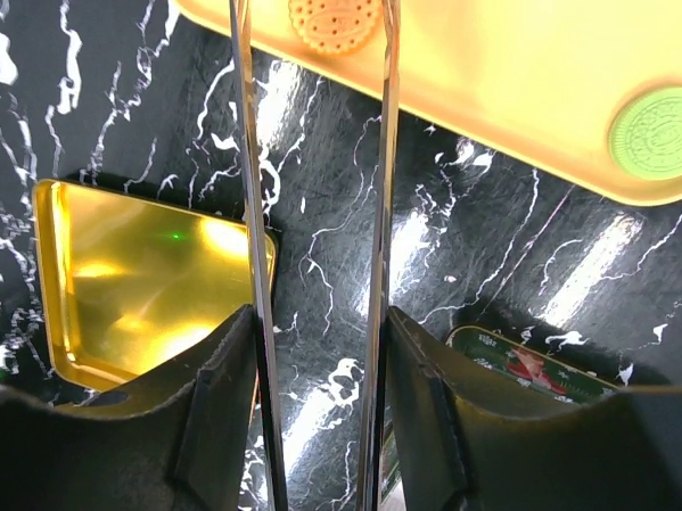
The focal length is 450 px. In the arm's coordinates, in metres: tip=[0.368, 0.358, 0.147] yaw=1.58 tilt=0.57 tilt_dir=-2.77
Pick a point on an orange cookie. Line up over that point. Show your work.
Orange cookie: at (334, 10)
Going straight down, the gripper lands at: (371, 216)
Offset right in the image: about -0.019 m
Offset up in the image: about 0.110 m
Image right, in the arm's axes = (cos(yaw), sin(yaw)) = (cos(1.58), sin(1.58)) = (-0.009, 1.000)
Image up, in the arm's axes = (-sin(yaw), cos(yaw)) = (-1.000, -0.009)
Move = offset right * image right + offset up * image up = -0.019 * (-0.009, 1.000) + 0.110 * (-1.000, -0.009) = (-0.110, -0.020) m
New position = tip + move = (0.368, 0.358) + (-0.110, -0.020) = (0.258, 0.338) m
Distance to move = sqrt((-0.110)^2 + (-0.020)^2) = 0.112 m
Lined up before moving (within 0.02 m)? 0.112 >= 0.02, so no
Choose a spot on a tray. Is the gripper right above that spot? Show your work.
Tray: at (526, 65)
Going straight down, the gripper lands at: (371, 216)
Offset right in the image: about 0.077 m
Offset up in the image: about 0.083 m
Image right, in the arm's axes = (cos(yaw), sin(yaw)) = (cos(1.58), sin(1.58)) = (-0.009, 1.000)
Image up, in the arm's axes = (-sin(yaw), cos(yaw)) = (-1.000, -0.009)
Move = offset right * image right + offset up * image up = 0.077 * (-0.009, 1.000) + 0.083 * (-1.000, -0.009) = (-0.084, 0.076) m
New position = tip + move = (0.368, 0.358) + (-0.084, 0.076) = (0.284, 0.434) m
Distance to move = sqrt((-0.084)^2 + 0.076^2) = 0.113 m
Lined up (within 0.02 m)? 0.113 >= 0.02, so no
